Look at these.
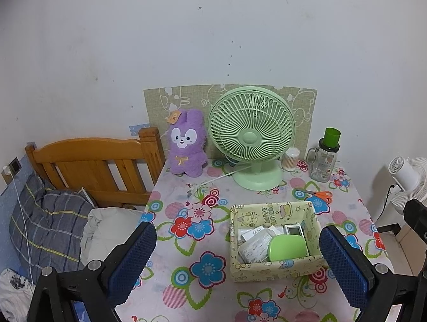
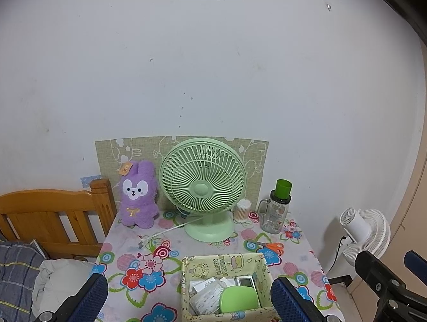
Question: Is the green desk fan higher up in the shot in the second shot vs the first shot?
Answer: no

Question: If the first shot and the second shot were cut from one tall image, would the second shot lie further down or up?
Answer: up

